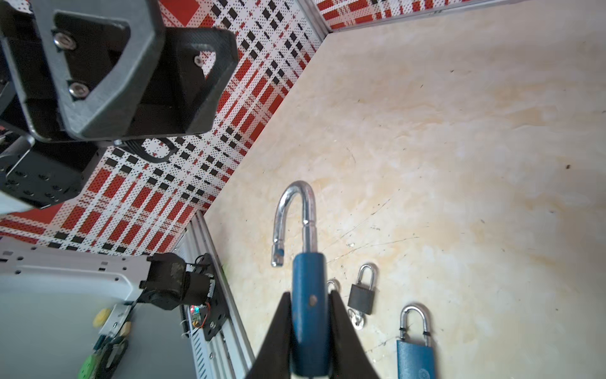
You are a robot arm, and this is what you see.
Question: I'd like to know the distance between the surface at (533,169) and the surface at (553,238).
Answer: 8 cm

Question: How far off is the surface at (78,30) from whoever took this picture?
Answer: 11 cm

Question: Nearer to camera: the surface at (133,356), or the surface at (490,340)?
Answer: The surface at (490,340)

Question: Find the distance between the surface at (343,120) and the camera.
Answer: 48 cm

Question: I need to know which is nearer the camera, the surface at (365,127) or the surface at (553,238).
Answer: The surface at (553,238)

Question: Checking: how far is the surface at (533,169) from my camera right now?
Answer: 24 cm

